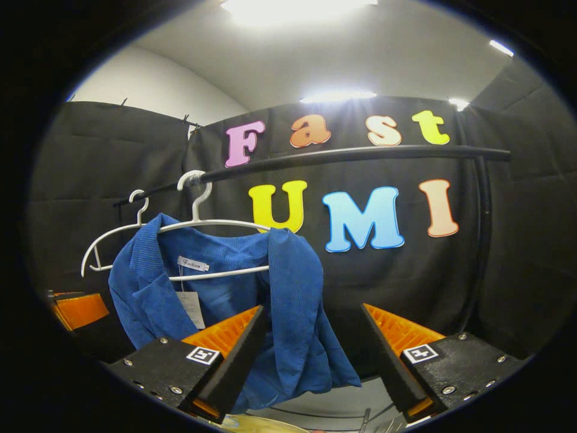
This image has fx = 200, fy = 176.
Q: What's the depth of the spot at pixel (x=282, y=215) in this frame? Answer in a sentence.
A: The camera is 38.2 inches from the spot at pixel (x=282, y=215).
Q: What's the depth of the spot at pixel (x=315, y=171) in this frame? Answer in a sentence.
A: The camera is 36.8 inches from the spot at pixel (x=315, y=171).
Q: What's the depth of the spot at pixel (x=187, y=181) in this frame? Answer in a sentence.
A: The camera is 10.9 inches from the spot at pixel (x=187, y=181).
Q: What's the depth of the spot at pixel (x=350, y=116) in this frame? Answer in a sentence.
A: The camera is 35.7 inches from the spot at pixel (x=350, y=116).
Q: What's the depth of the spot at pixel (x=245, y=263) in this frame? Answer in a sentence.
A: The camera is 12.4 inches from the spot at pixel (x=245, y=263).
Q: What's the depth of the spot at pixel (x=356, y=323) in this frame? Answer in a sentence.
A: The camera is 28.0 inches from the spot at pixel (x=356, y=323).
